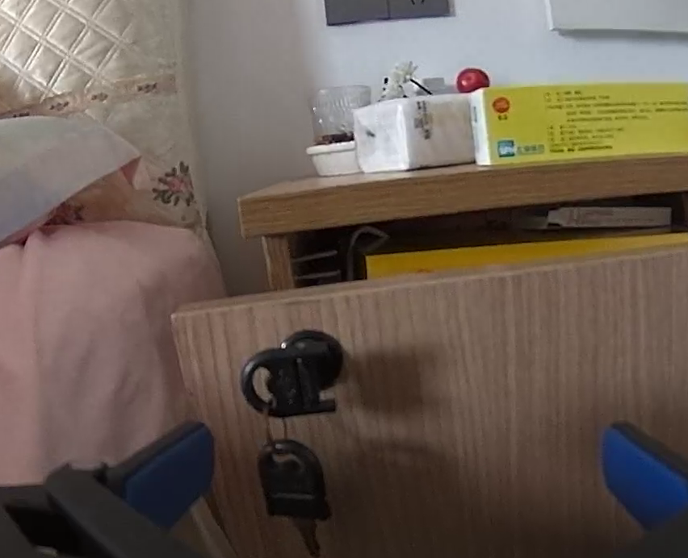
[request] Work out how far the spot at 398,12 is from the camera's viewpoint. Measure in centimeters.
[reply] Roughly 77.6 cm.
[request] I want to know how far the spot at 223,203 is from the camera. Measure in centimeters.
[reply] It's roughly 81.8 cm from the lens.
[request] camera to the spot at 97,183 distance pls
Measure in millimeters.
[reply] 681 mm from the camera.
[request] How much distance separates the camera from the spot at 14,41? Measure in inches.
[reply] Close to 25.1 in.
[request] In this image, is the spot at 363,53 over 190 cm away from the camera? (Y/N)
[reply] N
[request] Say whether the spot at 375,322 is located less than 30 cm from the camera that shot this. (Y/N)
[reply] Y
